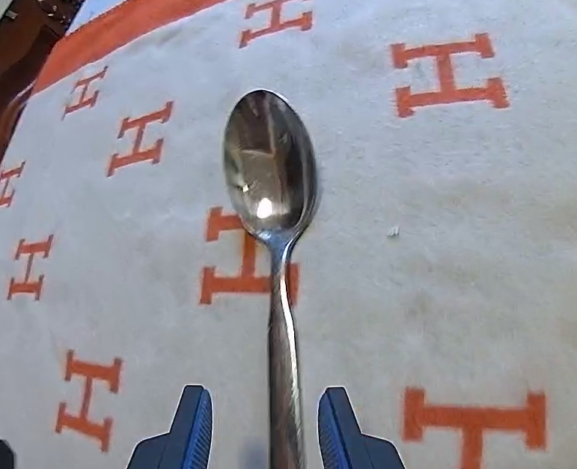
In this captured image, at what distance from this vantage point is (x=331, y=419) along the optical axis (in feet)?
0.34

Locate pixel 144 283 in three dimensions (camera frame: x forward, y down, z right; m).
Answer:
(0.210, 0.022, -0.068)

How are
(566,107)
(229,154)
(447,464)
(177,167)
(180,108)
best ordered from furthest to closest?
(180,108) > (177,167) > (229,154) > (566,107) > (447,464)

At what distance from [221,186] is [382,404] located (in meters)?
0.12

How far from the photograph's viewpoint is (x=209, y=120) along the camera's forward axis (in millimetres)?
236

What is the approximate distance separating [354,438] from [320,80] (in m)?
0.17

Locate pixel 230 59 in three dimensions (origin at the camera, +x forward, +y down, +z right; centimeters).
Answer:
(25.0, -10.1, -3.2)

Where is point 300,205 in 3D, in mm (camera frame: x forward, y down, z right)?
(175, -11, 5)

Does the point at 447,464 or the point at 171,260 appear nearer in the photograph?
the point at 447,464

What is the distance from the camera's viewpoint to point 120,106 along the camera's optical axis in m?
0.29

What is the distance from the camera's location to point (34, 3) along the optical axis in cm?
50.9

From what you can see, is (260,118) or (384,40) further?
(384,40)

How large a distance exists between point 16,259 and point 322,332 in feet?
0.79

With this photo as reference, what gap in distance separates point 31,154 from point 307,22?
251 mm

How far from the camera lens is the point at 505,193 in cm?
14.8

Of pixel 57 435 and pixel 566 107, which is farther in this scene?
pixel 57 435

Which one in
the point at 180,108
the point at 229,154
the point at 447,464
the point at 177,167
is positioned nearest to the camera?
the point at 447,464

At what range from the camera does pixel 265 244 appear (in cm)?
18.2

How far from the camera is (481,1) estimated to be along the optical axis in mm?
186

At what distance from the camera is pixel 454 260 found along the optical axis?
0.482ft

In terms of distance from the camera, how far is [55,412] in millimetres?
207

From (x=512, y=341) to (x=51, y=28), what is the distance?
66.0cm

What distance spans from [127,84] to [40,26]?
36.7 cm
